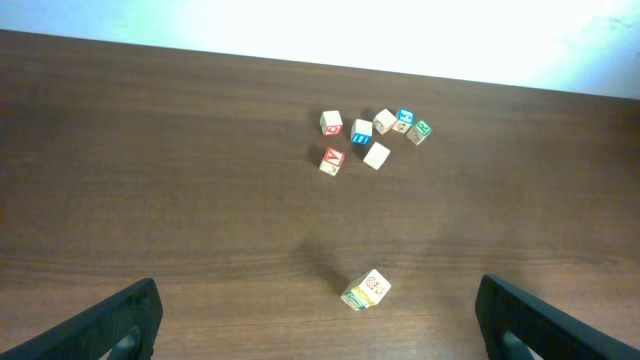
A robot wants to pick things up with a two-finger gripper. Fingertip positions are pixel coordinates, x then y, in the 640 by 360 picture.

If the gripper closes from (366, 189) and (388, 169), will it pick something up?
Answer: No

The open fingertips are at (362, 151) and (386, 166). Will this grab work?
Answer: Yes

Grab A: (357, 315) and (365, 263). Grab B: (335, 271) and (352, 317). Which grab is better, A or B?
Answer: A

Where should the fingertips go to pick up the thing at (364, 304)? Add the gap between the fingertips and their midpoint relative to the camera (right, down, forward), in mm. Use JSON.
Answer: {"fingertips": [[351, 275], [381, 304]], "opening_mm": 53, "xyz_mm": [60, 142, 422]}

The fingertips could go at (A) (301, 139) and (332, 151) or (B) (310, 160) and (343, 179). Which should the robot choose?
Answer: B

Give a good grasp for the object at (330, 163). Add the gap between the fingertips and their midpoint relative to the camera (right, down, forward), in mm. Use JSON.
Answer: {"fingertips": [[316, 158], [343, 170]], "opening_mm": 50, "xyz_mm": [16, -28, 556]}

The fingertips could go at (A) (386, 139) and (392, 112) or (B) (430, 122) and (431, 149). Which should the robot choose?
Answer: A

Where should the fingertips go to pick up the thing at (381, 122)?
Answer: [[394, 108], [394, 139]]

